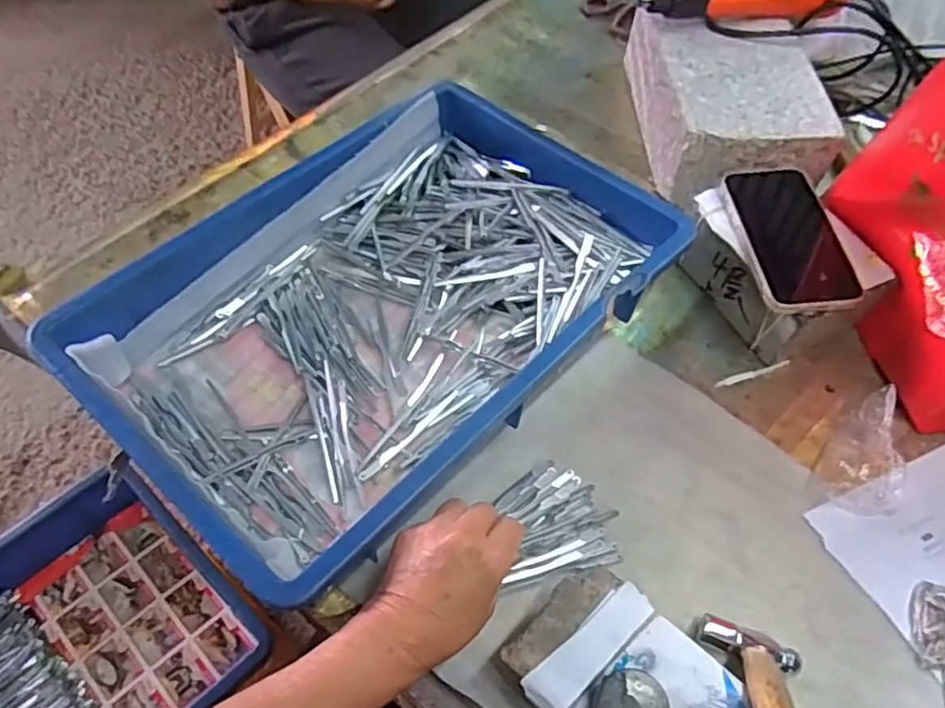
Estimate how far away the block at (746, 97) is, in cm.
64.0
